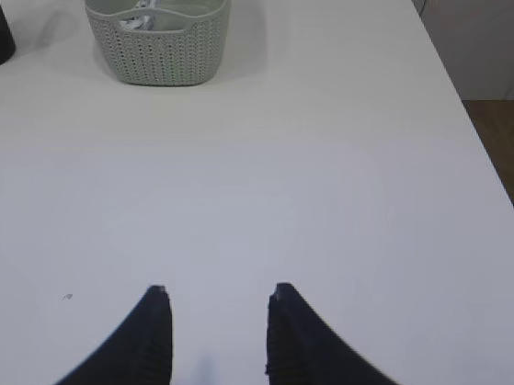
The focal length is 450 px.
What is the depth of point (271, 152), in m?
0.463
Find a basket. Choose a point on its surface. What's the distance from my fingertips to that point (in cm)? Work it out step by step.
Where the fingertips would meet: pixel (217, 297), depth ≈ 12.1 cm
Basket: pixel (157, 47), depth ≈ 47.3 cm
Ahead = object depth - fingertip depth = 47.3 - 12.1 = 35.2 cm
Right of the fingertips ≈ -6.6 cm
Down from the fingertips ≈ -18.9 cm
Total distance = √(ahead² + right² + down²) = √(35.2² + (-6.6)² + (-18.9)²) = 40.5 cm
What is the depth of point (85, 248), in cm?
39.1
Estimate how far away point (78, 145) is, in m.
0.468
